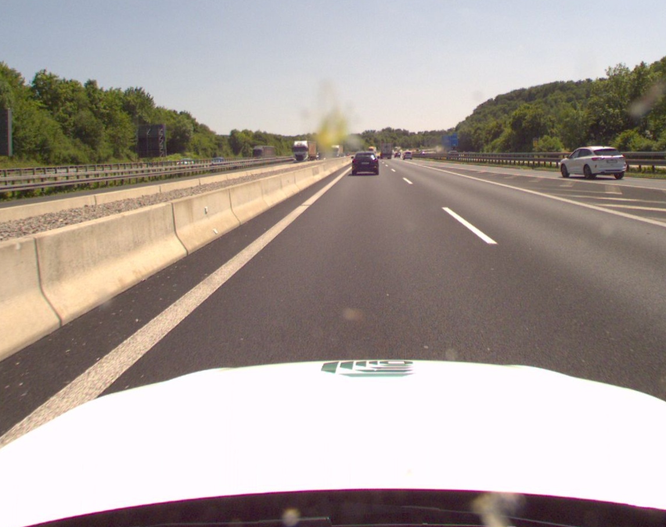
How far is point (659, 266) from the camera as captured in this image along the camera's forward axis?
23.2 feet

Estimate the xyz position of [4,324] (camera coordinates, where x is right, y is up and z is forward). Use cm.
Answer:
(-256, -43, 472)

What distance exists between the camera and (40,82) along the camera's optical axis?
254 feet

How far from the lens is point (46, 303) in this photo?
530 centimetres

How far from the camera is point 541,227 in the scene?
35.4ft

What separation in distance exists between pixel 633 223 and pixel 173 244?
28.5 feet

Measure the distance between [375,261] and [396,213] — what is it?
5924 mm

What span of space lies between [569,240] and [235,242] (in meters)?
5.58

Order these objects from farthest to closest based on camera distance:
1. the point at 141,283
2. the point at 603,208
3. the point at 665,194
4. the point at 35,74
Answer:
the point at 35,74 → the point at 665,194 → the point at 603,208 → the point at 141,283

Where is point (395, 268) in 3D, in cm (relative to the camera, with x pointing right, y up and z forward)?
(81, -3, 741)

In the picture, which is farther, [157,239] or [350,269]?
[157,239]

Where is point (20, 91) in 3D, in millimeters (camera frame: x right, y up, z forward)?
(-37812, 20531, 67303)

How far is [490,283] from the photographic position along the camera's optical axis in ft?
21.0

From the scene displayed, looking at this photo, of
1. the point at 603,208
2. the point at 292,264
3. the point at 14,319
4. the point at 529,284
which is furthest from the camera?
the point at 603,208

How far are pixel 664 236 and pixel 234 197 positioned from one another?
8.41 m

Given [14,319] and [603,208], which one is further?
[603,208]

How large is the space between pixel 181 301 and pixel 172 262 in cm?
213

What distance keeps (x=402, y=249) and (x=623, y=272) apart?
315 cm

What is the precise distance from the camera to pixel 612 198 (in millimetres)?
16634

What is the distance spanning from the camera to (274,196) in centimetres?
1701

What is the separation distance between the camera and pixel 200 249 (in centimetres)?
915

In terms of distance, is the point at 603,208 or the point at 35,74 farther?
the point at 35,74

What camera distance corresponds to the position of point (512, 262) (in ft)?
24.8
